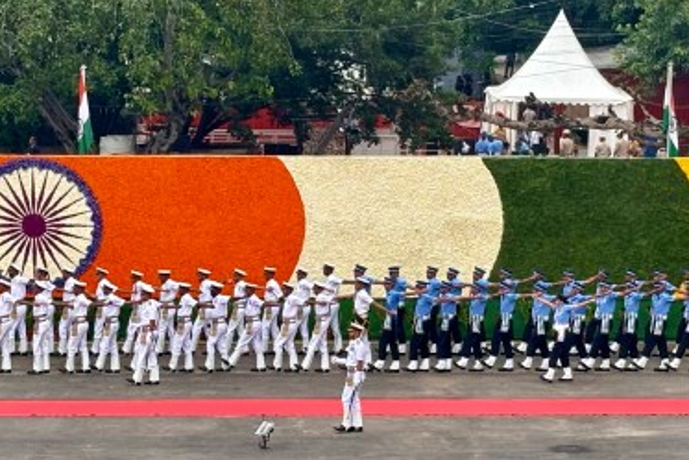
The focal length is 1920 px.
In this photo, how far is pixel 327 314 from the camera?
32.6m

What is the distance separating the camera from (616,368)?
3281 centimetres

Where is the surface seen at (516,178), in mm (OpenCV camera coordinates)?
(3171, -954, 35471)

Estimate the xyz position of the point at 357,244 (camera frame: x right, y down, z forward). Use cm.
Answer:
(24, 27, 3509)

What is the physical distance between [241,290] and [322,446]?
639 cm

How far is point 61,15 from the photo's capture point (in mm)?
42676

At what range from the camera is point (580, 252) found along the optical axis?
116ft

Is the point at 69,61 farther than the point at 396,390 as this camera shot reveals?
Yes

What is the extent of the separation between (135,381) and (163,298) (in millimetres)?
1572

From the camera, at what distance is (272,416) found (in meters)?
28.9

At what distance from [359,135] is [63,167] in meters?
20.4

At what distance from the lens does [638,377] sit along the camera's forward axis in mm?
32083

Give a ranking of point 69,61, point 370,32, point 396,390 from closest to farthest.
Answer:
point 396,390 < point 69,61 < point 370,32

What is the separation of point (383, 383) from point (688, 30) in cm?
2497

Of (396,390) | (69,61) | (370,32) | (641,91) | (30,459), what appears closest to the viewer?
(30,459)

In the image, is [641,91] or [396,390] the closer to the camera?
[396,390]

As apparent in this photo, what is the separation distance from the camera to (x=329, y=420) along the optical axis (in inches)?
1131

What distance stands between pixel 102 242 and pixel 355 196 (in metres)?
4.67

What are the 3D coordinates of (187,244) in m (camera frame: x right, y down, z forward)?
(-2.85, 0.27, 34.99)

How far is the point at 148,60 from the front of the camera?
141 feet

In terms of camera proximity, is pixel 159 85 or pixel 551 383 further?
pixel 159 85

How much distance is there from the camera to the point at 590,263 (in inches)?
1384

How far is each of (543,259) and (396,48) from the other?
2044 centimetres
